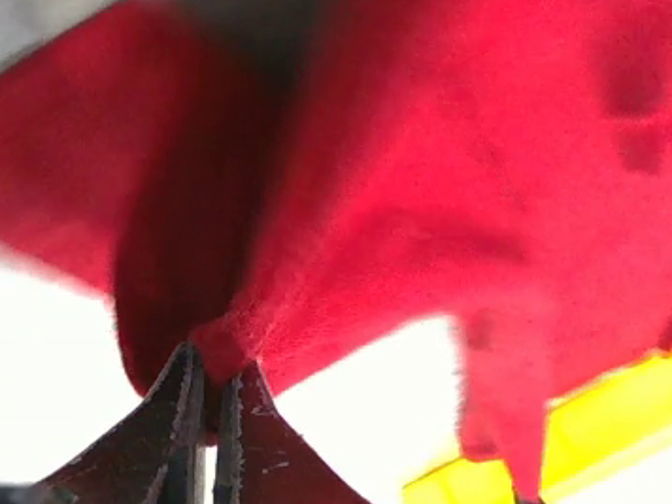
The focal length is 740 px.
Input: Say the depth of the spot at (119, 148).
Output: Roughly 17.3 cm from the viewpoint.
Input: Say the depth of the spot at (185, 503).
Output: Roughly 7.4 cm from the viewpoint.
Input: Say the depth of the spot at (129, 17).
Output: Roughly 14.5 cm from the viewpoint.
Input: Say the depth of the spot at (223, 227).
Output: Roughly 19.5 cm from the viewpoint.
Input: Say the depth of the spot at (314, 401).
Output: Roughly 40.4 cm from the viewpoint.
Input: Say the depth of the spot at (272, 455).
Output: Roughly 8.8 cm from the viewpoint.
